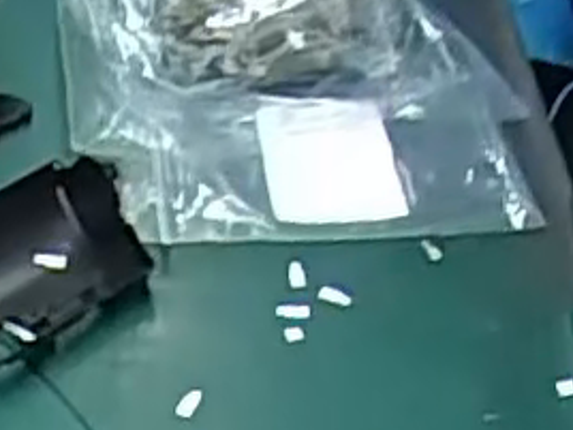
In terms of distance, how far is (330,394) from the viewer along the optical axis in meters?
0.451

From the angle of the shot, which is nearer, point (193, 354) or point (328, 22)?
point (193, 354)

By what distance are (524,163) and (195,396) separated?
0.173 metres

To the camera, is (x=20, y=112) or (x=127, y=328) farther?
(x=20, y=112)

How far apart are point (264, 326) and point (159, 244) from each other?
48mm

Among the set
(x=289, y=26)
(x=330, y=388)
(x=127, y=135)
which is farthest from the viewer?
(x=289, y=26)

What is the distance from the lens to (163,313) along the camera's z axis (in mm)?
474

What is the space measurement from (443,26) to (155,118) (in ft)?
0.476

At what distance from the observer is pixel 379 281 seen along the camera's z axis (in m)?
0.493

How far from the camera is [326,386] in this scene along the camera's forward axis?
0.453 m

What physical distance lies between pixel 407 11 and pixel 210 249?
0.566 feet

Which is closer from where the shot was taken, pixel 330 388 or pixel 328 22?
pixel 330 388

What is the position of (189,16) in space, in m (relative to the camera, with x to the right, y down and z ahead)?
(-0.042, -0.085, 0.589)

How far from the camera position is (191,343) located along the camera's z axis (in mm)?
466

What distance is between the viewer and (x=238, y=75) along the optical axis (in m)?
0.551

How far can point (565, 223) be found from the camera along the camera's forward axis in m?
0.514

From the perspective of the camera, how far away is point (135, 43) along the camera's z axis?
1.892ft

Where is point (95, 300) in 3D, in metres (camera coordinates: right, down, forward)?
(-0.064, 0.029, 0.461)

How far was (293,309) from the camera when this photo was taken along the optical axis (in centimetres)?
47.8

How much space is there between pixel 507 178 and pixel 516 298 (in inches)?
2.52

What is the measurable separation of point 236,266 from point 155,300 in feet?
0.108

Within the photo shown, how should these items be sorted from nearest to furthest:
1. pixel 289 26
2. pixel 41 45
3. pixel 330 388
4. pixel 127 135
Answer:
pixel 330 388
pixel 127 135
pixel 289 26
pixel 41 45

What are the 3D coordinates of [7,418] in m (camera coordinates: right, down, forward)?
(-0.088, 0.064, 0.430)
